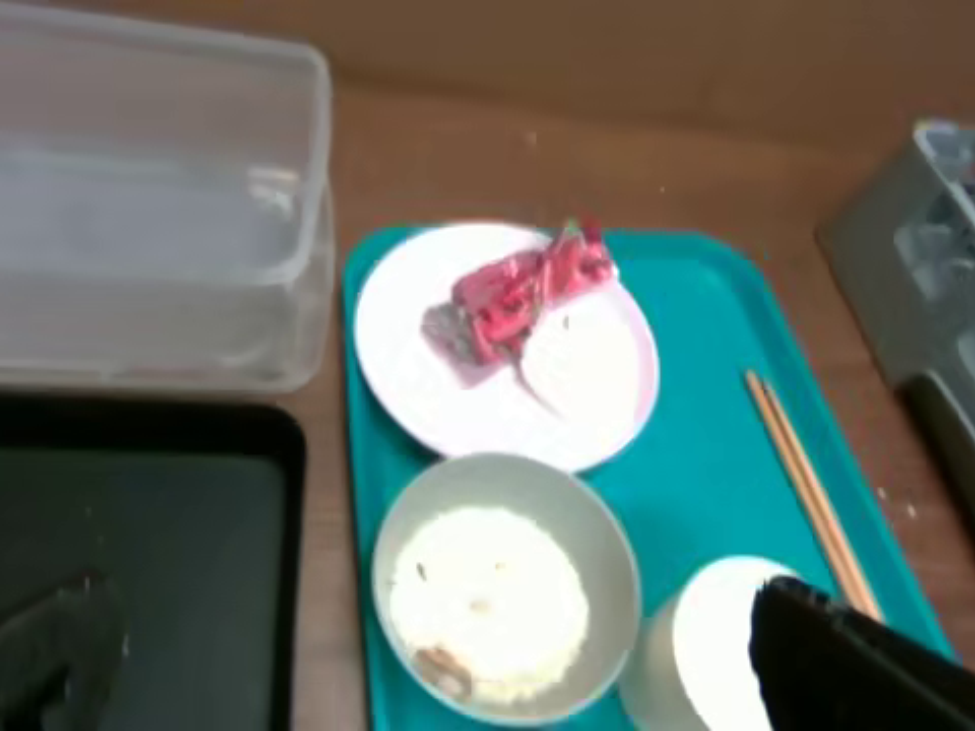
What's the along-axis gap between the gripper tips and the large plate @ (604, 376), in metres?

0.293 metres.

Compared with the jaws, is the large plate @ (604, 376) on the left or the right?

Right.

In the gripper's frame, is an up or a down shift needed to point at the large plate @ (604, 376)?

Down.

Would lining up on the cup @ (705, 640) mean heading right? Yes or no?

Yes.

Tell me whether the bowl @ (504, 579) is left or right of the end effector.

Right.

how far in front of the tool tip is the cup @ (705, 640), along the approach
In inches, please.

4.3 inches.

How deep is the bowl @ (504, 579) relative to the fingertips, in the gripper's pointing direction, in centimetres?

17.2 centimetres.

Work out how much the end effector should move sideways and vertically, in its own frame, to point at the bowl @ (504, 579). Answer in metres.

0.031 metres right, 0.161 metres down.

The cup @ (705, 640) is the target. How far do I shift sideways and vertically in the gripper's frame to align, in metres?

0.103 metres right, 0.133 metres down.

